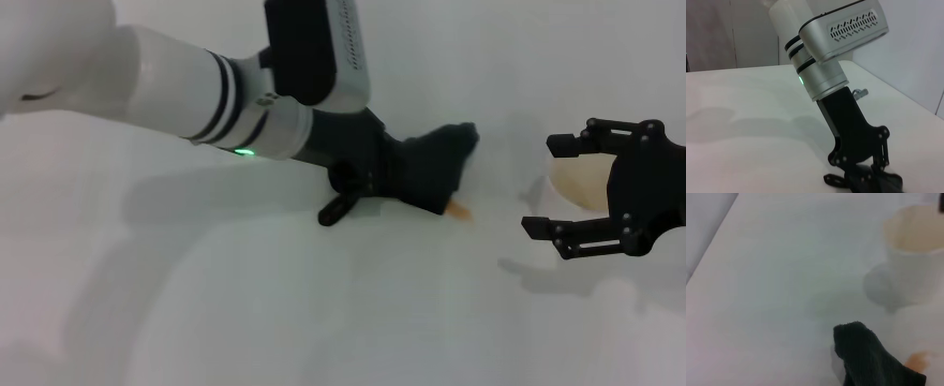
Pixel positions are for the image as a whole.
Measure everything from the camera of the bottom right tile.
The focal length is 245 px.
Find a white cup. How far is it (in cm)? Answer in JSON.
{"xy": [912, 259], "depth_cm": 20.8}
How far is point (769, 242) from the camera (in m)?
0.418
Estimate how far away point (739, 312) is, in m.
0.331
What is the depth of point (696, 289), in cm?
38.8
